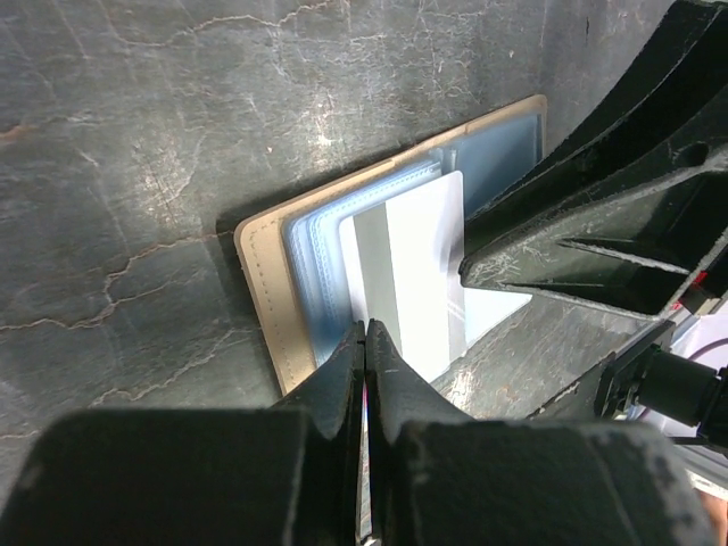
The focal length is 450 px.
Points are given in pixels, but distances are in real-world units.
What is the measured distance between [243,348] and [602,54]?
23.1 centimetres

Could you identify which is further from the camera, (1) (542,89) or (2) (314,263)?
(1) (542,89)

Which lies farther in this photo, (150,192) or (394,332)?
(394,332)

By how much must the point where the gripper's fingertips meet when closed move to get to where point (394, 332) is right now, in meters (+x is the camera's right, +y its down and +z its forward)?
(0.011, 0.002, 0.018)

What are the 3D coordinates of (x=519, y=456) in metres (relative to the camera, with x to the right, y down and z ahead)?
(0.011, 0.013, 0.031)

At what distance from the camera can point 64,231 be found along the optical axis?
3.71 inches

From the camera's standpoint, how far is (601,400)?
1.338 ft

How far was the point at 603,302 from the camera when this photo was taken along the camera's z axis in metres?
0.17

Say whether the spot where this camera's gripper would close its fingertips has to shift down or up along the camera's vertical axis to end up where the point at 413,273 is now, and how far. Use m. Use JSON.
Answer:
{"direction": "up", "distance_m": 0.020}

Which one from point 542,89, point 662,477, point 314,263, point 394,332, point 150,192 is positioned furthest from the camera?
point 542,89

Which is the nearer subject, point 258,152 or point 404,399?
point 404,399

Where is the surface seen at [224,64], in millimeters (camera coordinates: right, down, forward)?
(-35, -50, 106)

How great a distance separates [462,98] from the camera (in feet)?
0.55

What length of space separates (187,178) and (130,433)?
0.288 feet

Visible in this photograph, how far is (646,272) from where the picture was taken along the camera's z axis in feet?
0.56

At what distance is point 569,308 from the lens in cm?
30.5

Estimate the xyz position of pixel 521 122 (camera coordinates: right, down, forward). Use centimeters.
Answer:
(6.5, -6.5, 19.1)

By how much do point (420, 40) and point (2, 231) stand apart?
126 mm

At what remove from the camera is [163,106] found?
0.10 metres

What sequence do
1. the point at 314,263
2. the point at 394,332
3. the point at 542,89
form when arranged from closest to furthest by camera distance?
the point at 314,263 → the point at 394,332 → the point at 542,89

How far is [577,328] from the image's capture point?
0.33 metres

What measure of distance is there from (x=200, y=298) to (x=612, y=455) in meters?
0.11

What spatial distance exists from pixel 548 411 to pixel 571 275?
0.20 m

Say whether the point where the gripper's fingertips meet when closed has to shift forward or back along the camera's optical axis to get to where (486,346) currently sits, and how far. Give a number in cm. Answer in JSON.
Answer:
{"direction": "forward", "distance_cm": 8.9}

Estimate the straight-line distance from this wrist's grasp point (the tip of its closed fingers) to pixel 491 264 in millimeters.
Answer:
51

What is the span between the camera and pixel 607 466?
31 millimetres

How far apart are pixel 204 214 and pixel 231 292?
24 mm
